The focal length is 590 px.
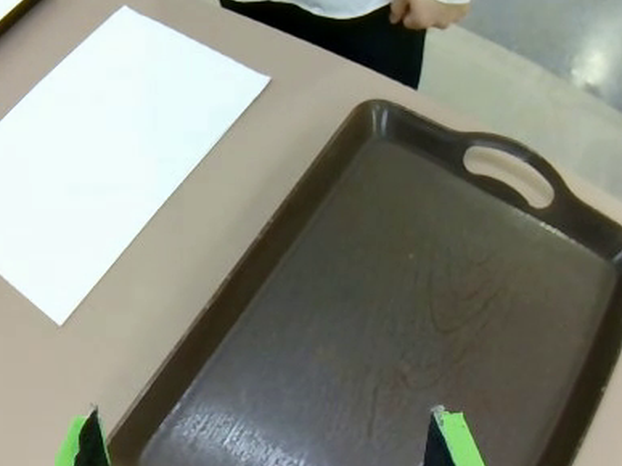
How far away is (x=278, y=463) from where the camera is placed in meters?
0.394

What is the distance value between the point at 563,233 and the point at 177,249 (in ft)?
1.033

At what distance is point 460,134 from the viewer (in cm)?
47.3

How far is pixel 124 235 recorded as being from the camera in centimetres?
49.3

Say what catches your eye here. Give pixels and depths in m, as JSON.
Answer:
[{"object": "bare tray", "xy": [389, 317], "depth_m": 0.430}]

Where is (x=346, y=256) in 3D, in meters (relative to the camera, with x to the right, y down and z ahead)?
(0.028, 0.018, 0.455)

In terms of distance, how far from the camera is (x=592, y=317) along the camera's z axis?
40.5 centimetres

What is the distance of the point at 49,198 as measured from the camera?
0.523 metres

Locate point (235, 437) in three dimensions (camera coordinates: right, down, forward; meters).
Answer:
(-0.053, 0.149, 0.407)

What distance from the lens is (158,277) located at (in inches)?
18.55

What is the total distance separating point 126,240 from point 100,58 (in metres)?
0.232

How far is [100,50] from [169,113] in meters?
0.141

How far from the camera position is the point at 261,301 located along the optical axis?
45.0cm

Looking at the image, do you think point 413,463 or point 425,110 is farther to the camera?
point 425,110

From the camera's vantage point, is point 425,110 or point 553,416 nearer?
point 553,416

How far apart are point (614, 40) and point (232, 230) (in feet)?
4.970

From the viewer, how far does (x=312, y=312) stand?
1.442 ft
